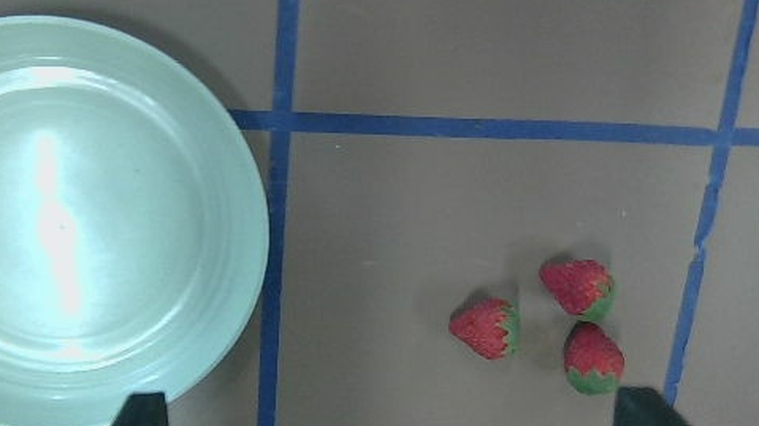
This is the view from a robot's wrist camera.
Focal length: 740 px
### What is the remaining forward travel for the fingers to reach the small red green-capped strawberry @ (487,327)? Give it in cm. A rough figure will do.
22 cm.

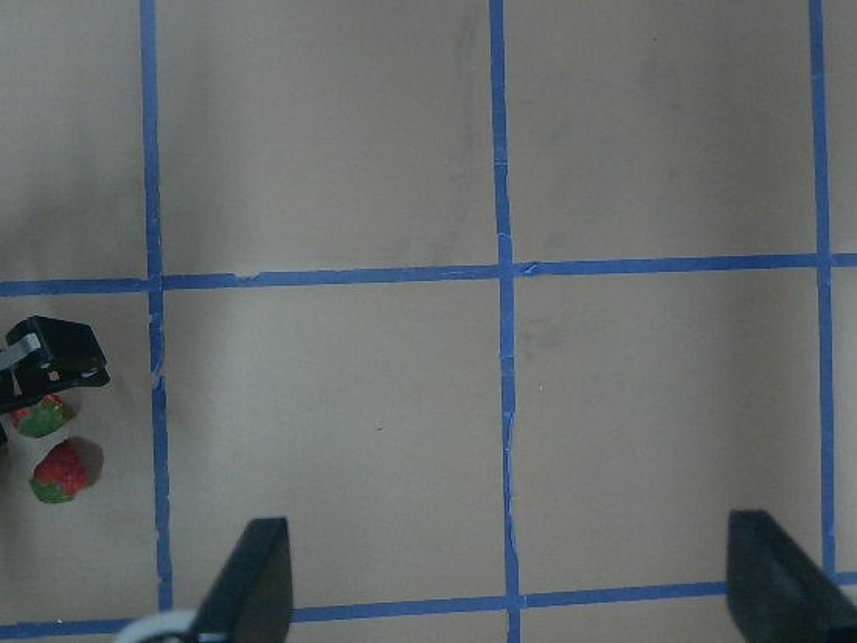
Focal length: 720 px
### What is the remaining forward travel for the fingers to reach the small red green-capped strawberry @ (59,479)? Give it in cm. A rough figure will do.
30 cm.

